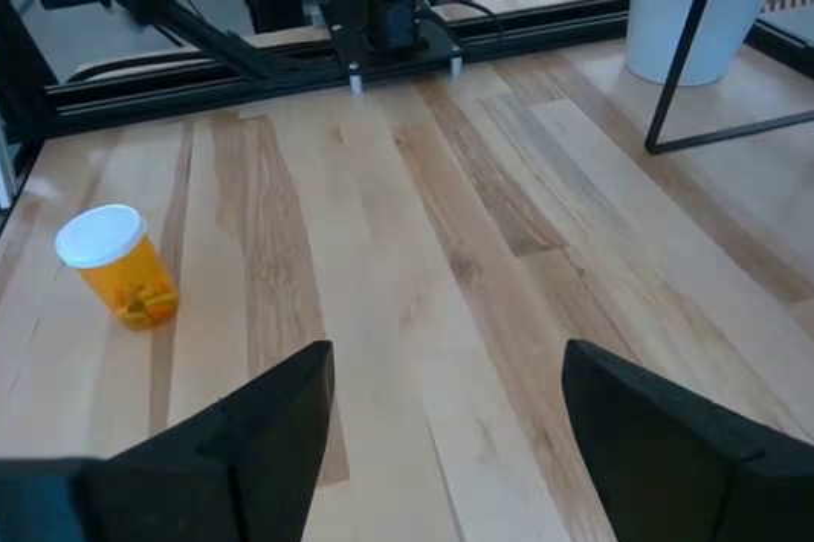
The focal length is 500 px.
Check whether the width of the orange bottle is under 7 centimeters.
yes
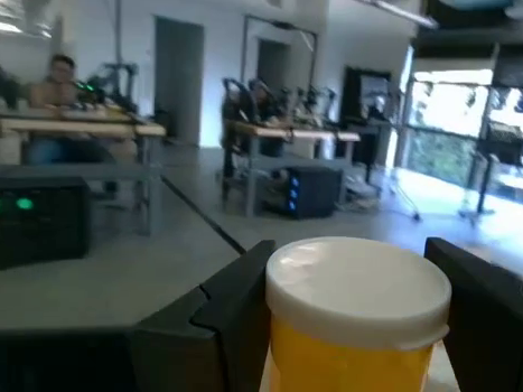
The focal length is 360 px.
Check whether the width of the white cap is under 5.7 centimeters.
yes
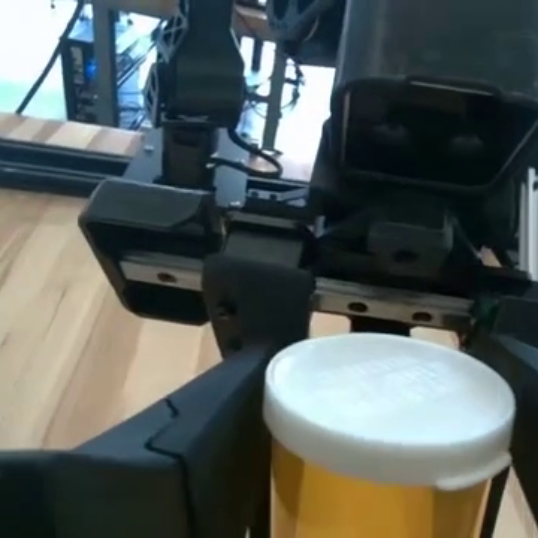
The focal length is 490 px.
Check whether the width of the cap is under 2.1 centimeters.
no
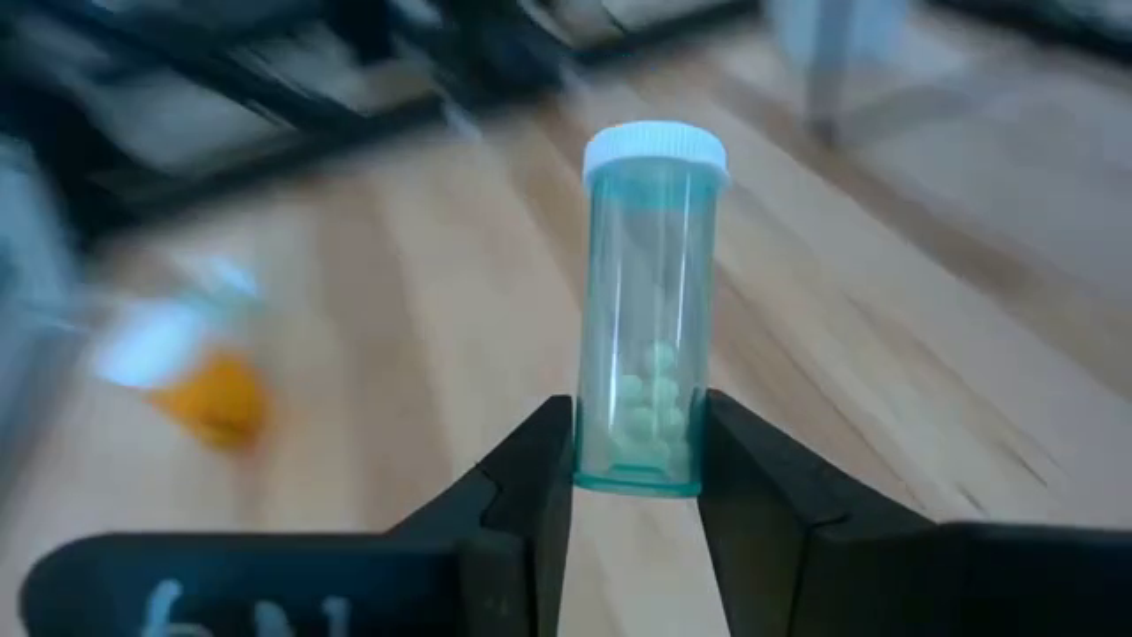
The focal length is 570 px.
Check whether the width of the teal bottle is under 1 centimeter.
no
